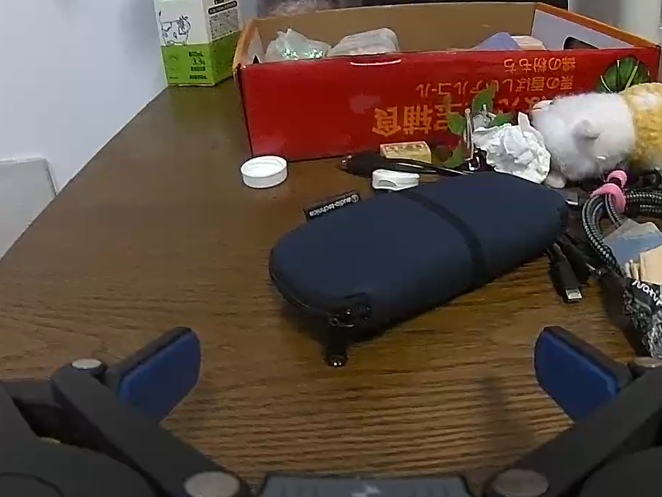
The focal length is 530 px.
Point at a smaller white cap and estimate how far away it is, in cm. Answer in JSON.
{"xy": [264, 171], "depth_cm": 33.1}
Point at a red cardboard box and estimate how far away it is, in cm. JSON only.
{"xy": [444, 103], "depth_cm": 35.7}
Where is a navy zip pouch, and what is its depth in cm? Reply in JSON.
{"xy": [417, 242], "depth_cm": 21.2}
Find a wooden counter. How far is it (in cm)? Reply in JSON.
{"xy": [107, 237], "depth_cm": 28.8}
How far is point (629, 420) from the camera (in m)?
0.072
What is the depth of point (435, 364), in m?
0.197
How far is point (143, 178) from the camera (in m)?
0.356
